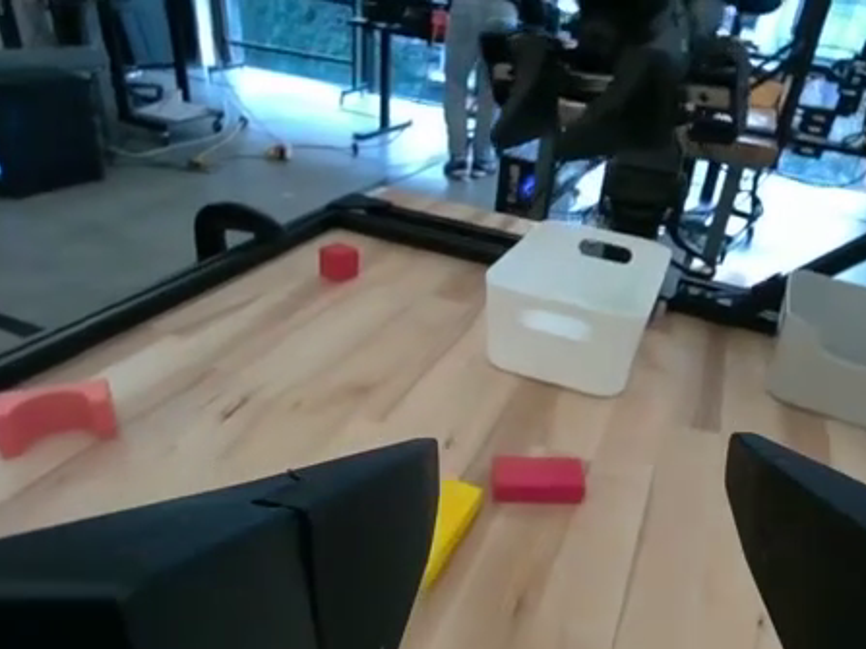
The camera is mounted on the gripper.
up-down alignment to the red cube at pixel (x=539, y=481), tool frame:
Down by 16.7 centimetres.
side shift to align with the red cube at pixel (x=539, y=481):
Left by 0.2 centimetres.
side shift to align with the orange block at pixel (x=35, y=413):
Left by 32.6 centimetres.
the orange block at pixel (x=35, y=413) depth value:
39.9 centimetres.
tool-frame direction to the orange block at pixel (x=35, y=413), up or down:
Down.
